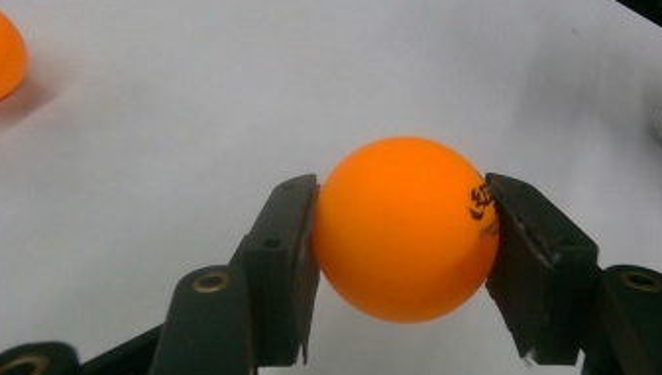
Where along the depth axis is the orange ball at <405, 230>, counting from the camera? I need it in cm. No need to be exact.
About 7 cm.
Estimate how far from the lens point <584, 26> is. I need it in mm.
About 327 mm.
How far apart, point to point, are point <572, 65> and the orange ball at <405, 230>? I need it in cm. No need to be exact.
About 29 cm.
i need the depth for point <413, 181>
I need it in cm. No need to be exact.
About 7 cm.
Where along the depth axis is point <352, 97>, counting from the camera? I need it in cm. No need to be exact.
About 22 cm.
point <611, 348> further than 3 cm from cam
Yes.
